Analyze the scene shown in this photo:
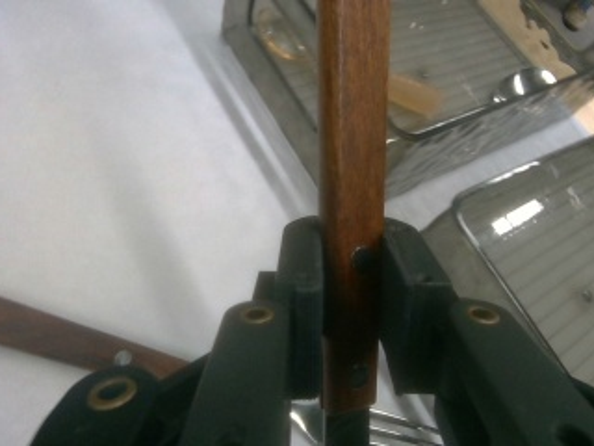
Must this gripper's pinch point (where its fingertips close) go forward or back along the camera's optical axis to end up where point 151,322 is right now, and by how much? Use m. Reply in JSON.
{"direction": "forward", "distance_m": 0.065}

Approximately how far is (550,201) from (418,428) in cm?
18.6

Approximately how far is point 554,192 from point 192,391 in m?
0.298

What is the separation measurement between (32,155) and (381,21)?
0.610 feet

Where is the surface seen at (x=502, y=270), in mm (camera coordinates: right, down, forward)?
(124, 29, 238)

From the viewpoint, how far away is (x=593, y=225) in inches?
10.91

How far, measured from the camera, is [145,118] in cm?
22.0

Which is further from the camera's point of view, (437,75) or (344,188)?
(437,75)

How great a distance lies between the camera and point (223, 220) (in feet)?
0.678

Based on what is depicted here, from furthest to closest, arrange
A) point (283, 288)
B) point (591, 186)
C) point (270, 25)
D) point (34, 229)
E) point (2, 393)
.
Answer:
1. point (591, 186)
2. point (270, 25)
3. point (34, 229)
4. point (2, 393)
5. point (283, 288)

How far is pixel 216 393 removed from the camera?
0.167 feet

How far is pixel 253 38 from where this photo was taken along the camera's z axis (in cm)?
22.6

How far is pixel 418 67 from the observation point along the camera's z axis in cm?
29.9

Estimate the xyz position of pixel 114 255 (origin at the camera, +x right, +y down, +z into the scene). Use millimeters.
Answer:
(-82, 15, 185)

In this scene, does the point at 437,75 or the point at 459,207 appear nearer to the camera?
the point at 459,207

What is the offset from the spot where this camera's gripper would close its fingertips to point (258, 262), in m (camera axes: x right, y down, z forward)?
(-0.032, 0.013, 0.090)

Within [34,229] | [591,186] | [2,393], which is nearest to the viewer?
[2,393]

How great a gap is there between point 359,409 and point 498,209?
0.209 metres

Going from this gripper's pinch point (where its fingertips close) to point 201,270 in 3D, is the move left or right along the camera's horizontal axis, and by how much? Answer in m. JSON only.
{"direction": "left", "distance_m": 0.058}

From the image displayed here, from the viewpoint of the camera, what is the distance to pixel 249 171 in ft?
0.731

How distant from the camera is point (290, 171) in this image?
23.0 cm

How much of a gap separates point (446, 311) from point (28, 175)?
0.195m

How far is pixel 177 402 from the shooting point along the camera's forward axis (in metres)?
0.062

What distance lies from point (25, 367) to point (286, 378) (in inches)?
5.84

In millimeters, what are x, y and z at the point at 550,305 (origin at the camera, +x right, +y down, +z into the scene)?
(153, 50, 236)

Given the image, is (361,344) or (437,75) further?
(437,75)

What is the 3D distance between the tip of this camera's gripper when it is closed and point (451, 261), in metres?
0.066
